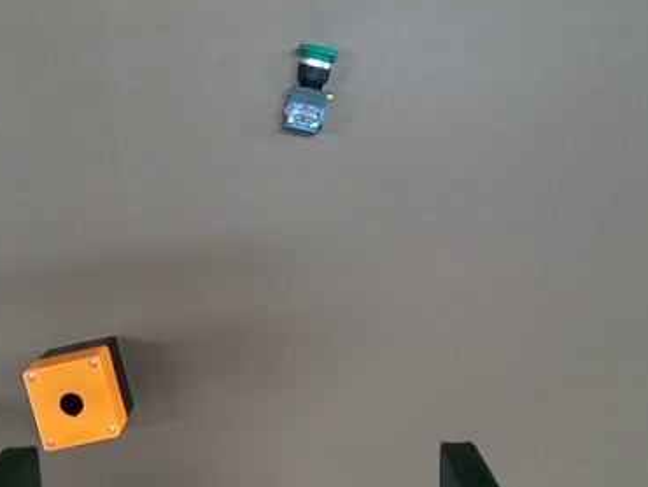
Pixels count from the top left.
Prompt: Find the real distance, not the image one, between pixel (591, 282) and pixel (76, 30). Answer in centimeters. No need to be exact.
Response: 55 cm

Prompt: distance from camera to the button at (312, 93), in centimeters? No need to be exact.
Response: 62 cm

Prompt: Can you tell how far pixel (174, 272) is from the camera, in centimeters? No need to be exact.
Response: 65 cm

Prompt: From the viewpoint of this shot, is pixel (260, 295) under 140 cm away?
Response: Yes

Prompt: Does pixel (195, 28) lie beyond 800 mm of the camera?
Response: No

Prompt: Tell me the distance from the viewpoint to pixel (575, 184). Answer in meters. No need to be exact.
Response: 0.66 m

